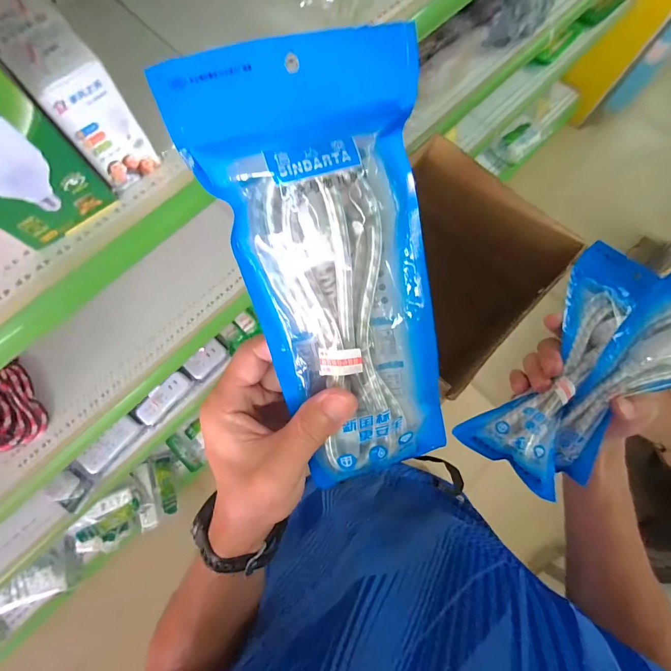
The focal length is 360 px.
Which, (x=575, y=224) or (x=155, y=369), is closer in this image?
(x=155, y=369)

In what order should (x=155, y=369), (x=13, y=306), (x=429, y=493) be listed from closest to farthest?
1. (x=13, y=306)
2. (x=429, y=493)
3. (x=155, y=369)

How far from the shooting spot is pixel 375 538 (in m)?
0.341

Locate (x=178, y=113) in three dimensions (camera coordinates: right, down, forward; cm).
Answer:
(-6.1, -8.6, 13.9)

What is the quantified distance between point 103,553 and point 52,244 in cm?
129.1

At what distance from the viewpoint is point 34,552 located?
92.4 cm

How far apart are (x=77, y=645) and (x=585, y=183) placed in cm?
318.4

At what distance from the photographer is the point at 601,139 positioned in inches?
70.16

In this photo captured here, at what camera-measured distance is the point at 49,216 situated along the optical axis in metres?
0.365

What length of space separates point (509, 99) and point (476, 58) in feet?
1.763

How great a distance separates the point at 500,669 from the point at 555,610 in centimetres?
7.6

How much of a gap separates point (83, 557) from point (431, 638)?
148.7 centimetres

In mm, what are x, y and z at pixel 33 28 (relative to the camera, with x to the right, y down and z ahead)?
(-259, -264, 308)

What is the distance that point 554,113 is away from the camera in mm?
1730

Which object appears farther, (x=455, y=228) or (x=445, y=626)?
(x=455, y=228)

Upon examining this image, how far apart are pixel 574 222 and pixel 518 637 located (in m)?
2.264

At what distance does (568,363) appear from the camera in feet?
1.079

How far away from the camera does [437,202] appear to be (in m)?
0.879

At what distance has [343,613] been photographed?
25.5 centimetres

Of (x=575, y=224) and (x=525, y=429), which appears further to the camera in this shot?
(x=575, y=224)

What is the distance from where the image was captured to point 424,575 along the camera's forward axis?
283mm

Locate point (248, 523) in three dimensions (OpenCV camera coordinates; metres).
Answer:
(-0.053, 0.114, 0.217)

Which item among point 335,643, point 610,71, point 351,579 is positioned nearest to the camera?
point 335,643
